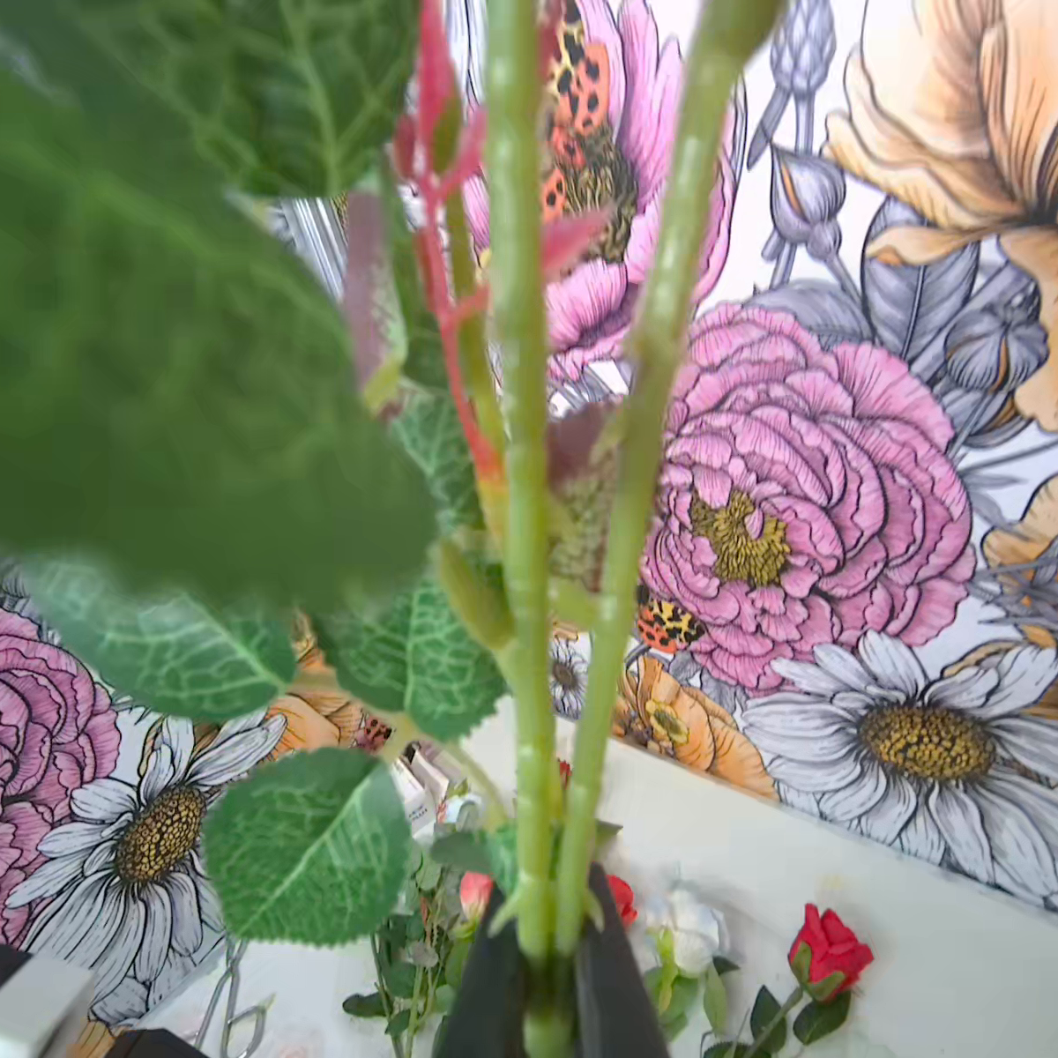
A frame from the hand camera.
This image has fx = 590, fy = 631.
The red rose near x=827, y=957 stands 0.05 metres high.
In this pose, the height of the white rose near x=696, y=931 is 0.05 metres.
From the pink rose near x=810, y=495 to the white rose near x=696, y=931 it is 0.36 metres.
